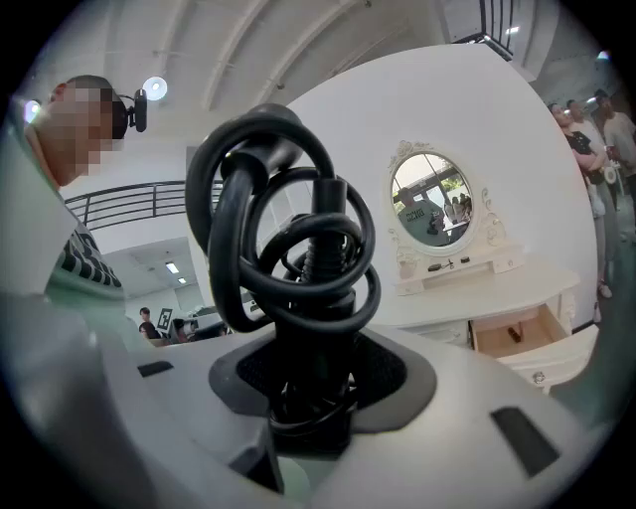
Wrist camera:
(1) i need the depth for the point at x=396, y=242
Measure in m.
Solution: 0.916
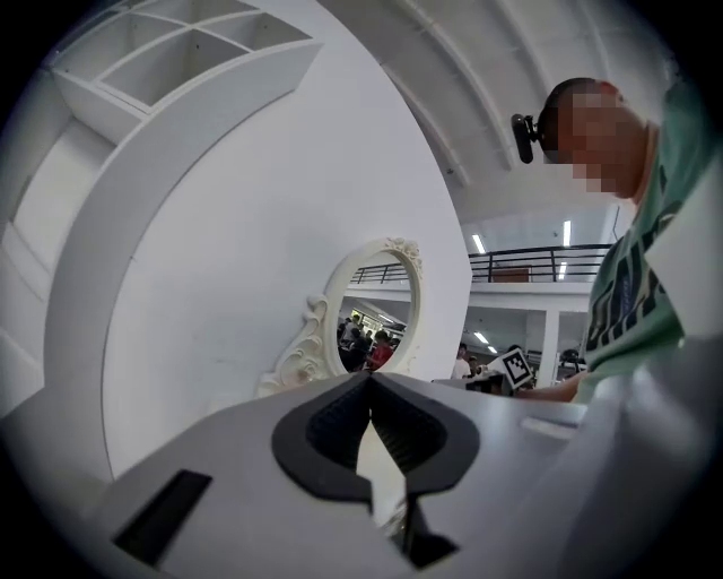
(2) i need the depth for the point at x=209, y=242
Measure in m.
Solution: 0.360
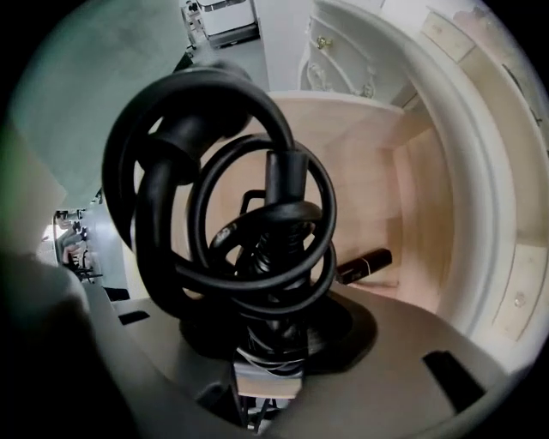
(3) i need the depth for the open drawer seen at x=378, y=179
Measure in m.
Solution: 0.150
